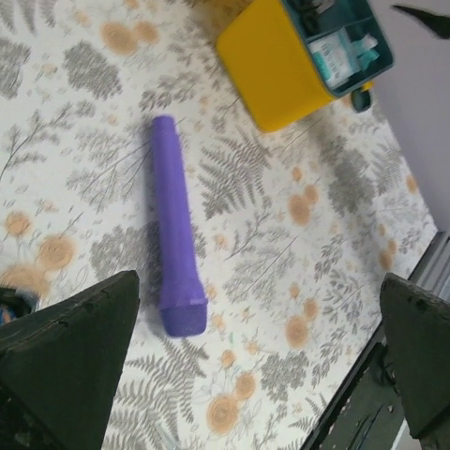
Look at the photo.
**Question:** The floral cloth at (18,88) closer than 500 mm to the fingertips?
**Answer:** Yes

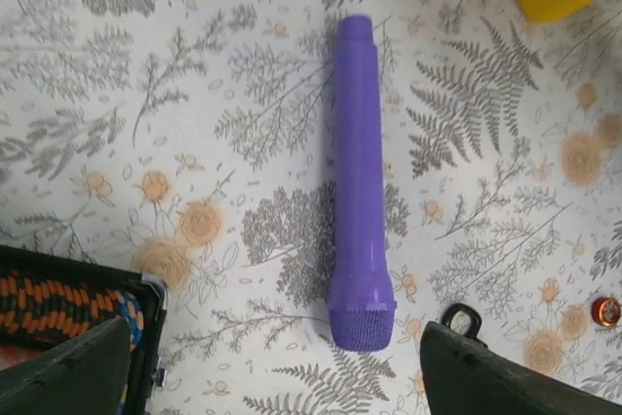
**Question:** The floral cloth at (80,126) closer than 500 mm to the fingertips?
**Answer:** Yes

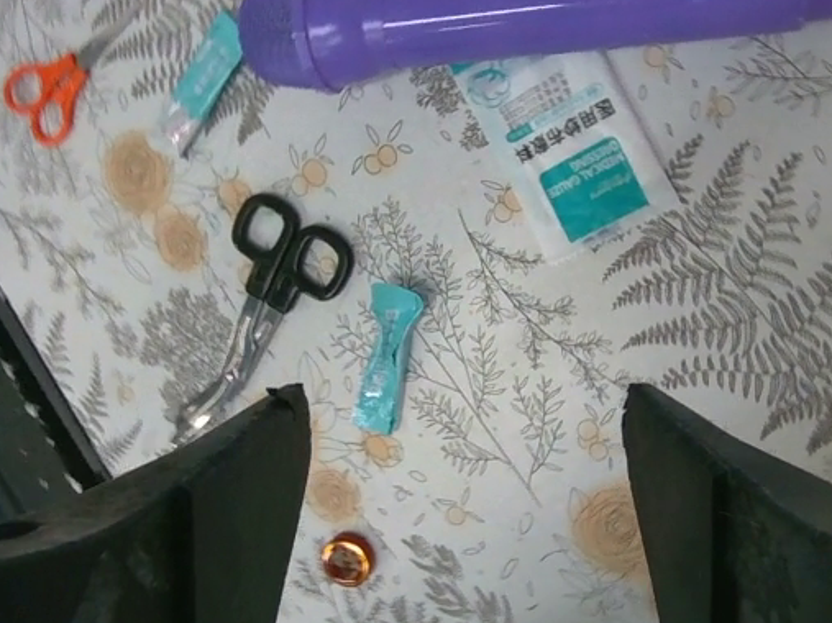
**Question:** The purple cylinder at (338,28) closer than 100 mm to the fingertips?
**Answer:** No

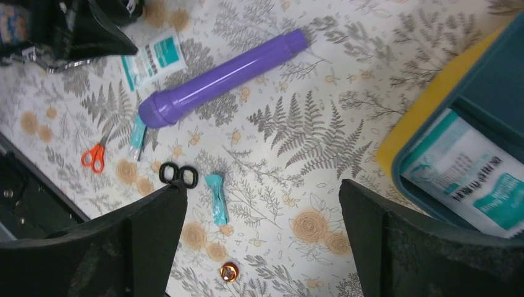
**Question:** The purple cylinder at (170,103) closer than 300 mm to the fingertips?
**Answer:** Yes

